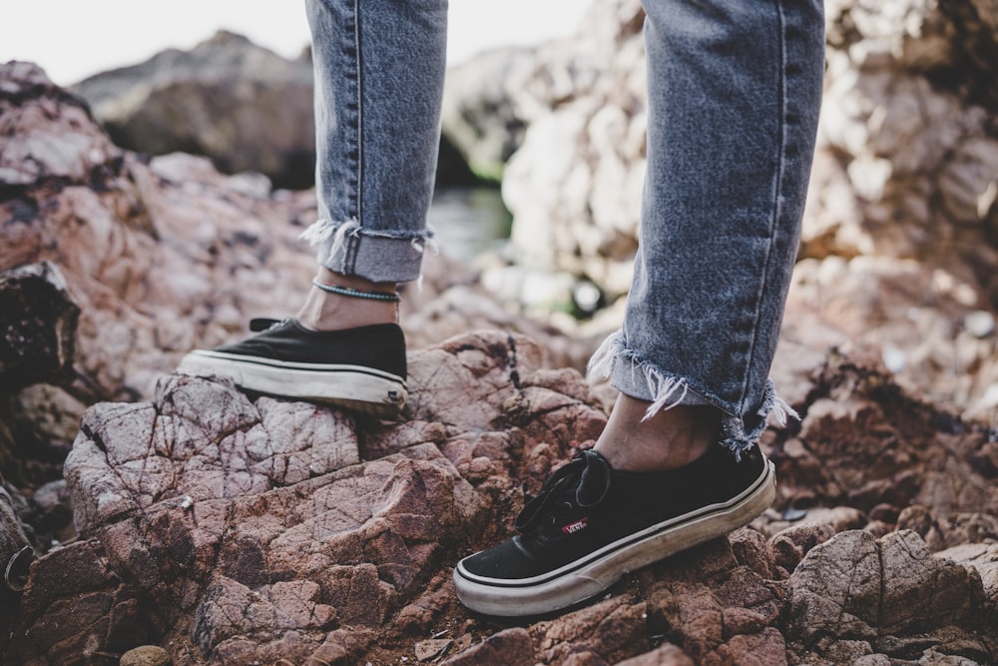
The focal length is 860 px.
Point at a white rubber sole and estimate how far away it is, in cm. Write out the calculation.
Position in the image: (613, 556)
Opposite edges: (469, 607), (774, 496)
Apparent size = sqrt((774 - 469)^2 + (607 - 496)^2) = 325 px
Physical size: about 25.5 cm
Depth = focal length * physical size / apparent size = 860 * 25.5 / 325 = 67.5 cm
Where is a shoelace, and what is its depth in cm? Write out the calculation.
Position in the image: (563, 483)
Opposite edges: (514, 524), (608, 462)
Apparent size = sqrt((608 - 514)^2 + (524 - 462)^2) = 113 px
Physical size: about 9.0 cm
Depth = focal length * physical size / apparent size = 860 * 9.0 / 113 = 68.5 cm
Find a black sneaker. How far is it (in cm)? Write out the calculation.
Position in the image: (610, 529)
Opposite edges: (457, 589), (771, 466)
Apparent size = sqrt((771 - 457)^2 + (589 - 466)^2) = 337 px
Physical size: about 26.4 cm
Depth = focal length * physical size / apparent size = 860 * 26.4 / 337 = 67.4 cm
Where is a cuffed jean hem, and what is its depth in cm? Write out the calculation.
Position in the image: (683, 392)
Opposite edges: (591, 358), (784, 424)
Apparent size = sqrt((784 - 591)^2 + (424 - 358)^2) = 204 px
Physical size: about 15.3 cm
Depth = focal length * physical size / apparent size = 860 * 15.3 / 204 = 64.5 cm
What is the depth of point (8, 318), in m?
0.945
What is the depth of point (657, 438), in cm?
66.0
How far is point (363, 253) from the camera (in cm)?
77.4
